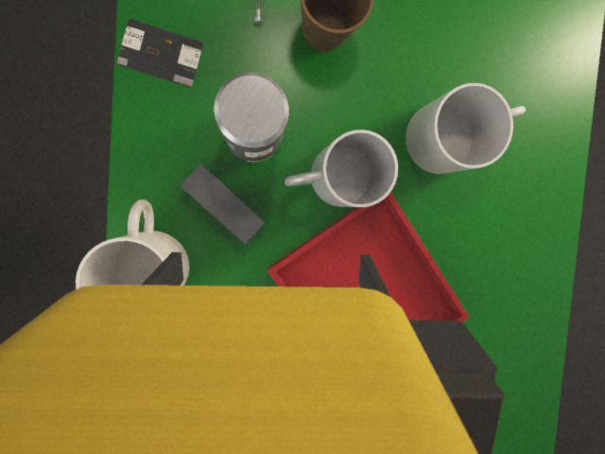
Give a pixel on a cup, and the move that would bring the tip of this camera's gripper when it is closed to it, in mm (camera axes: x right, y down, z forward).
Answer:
(333, 19), offset (48, -264, 311)

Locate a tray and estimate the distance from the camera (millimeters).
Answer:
[388,253], 472 millimeters

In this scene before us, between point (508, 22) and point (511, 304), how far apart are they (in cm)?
36.9

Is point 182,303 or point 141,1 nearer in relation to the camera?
point 182,303

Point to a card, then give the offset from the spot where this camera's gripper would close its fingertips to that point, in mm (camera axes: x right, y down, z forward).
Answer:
[160, 53], offset (-153, -215, 293)

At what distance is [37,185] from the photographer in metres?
1.184

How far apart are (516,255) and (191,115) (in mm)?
456

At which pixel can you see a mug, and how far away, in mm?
[352,170], 459 mm

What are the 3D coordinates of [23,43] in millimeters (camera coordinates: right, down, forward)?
(-872, -571, 1153)

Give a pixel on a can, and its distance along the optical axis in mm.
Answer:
[251, 115], 325 mm

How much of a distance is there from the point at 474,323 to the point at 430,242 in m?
0.126

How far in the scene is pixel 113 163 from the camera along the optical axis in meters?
0.429

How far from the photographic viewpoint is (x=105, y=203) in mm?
1212

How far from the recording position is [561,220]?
50.2 cm

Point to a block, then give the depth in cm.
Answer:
(222,203), 42.3 cm

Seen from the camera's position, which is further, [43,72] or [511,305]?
[43,72]

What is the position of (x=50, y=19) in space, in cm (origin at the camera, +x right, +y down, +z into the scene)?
(-78.9, -65.0, 115.8)

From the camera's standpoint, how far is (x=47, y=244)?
1198 millimetres

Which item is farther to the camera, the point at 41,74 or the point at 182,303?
the point at 41,74

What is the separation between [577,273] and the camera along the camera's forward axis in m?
1.434

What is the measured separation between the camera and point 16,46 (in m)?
1.152

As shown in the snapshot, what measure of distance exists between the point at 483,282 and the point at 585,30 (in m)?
0.359

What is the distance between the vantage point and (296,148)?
1.486 feet
